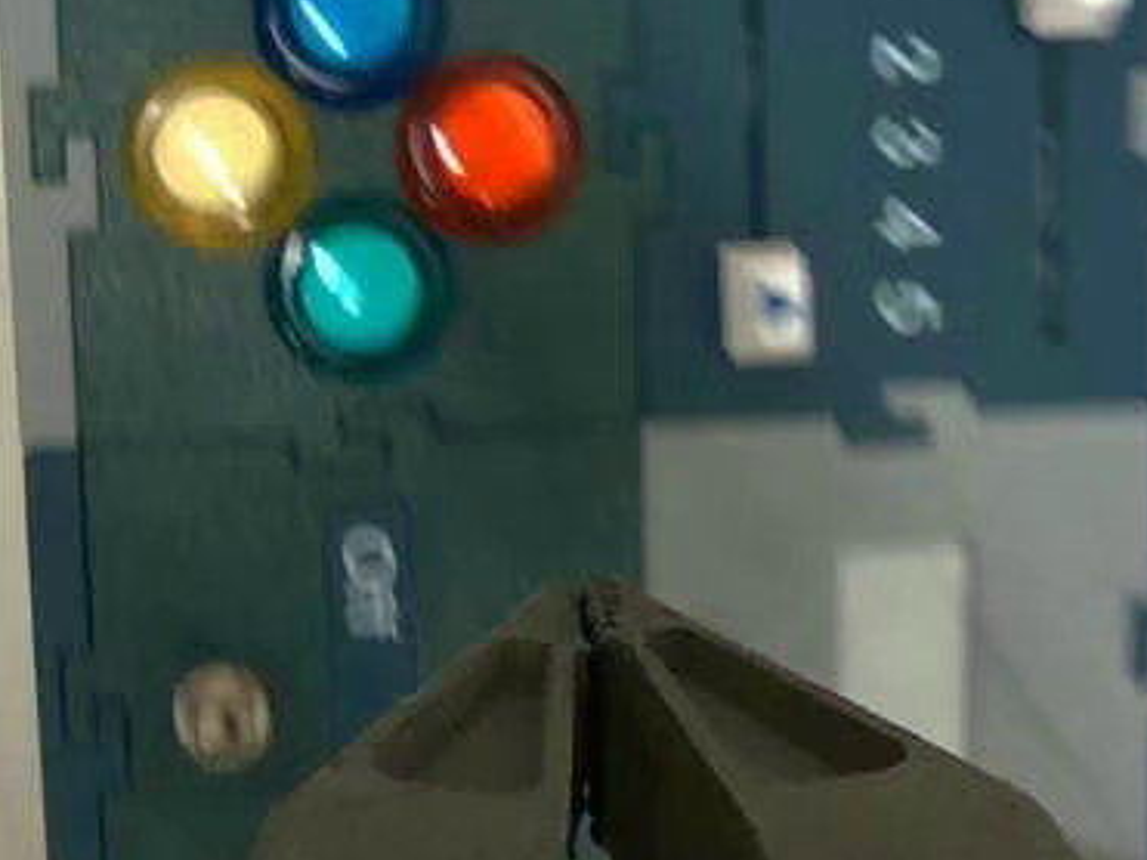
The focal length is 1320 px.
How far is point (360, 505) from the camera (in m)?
0.234
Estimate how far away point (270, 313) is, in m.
0.230
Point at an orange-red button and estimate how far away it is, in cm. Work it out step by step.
Location: (483, 125)
Opposite edges: (490, 57), (490, 239)
Apparent span = 239 − 57 = 182 px
Actual span ≈ 3.1 cm
Depth = focal length × actual span ÷ apparent span = 1320 × 3.1 ÷ 182 = 22.5 cm
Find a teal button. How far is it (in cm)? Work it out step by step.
Location: (366, 289)
Opposite edges: (295, 290), (428, 290)
Apparent span = 428 − 295 = 133 px
Actual span ≈ 2.2 cm
Depth = focal length × actual span ÷ apparent span = 1320 × 2.2 ÷ 133 = 21.8 cm
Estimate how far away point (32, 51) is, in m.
0.224
